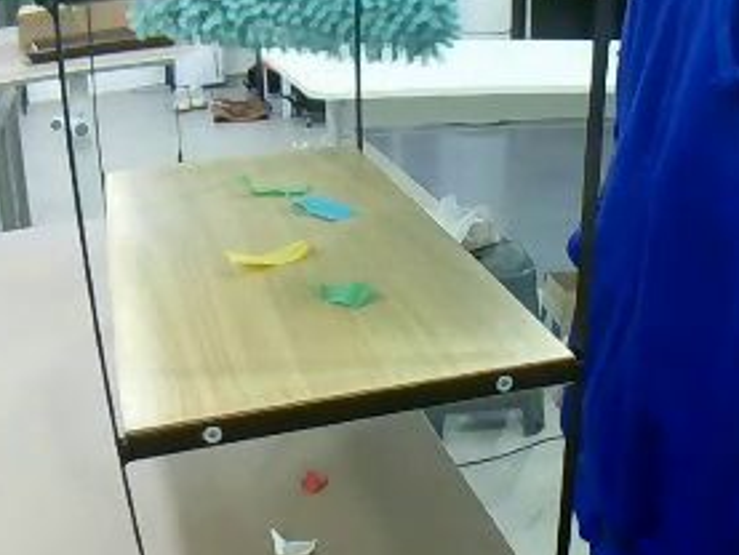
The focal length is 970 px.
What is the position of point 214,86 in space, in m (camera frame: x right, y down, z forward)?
(-1.001, -1.227, 6.055)

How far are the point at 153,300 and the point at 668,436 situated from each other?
35.2 cm

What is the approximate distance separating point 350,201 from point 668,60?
8.88 inches

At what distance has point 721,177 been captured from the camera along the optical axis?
1.794 ft

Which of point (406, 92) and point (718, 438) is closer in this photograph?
point (718, 438)

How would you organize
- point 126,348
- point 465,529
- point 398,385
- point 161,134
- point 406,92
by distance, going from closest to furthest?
1. point 398,385
2. point 126,348
3. point 465,529
4. point 406,92
5. point 161,134

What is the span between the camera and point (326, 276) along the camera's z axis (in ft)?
1.704

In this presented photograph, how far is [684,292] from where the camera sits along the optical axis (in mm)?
586

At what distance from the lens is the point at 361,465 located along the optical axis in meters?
0.640

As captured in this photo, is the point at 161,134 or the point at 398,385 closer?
the point at 398,385

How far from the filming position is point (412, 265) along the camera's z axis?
1.750 feet

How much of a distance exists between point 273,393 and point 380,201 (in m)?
0.258

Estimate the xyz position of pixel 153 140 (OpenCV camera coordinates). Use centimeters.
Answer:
(-106.5, -68.8, 464.5)

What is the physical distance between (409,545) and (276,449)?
0.143 metres

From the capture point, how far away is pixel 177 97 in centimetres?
564.4

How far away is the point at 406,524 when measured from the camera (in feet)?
1.899

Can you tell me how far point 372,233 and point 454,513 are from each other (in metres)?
0.181

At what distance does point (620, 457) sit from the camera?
2.176 ft

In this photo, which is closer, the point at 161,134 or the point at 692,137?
the point at 692,137

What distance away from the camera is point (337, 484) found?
0.618 m

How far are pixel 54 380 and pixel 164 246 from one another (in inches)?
10.00

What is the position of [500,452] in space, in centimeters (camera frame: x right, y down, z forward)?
(31.4, 42.2, 228.4)

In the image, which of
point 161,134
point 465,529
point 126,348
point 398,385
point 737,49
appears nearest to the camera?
point 398,385
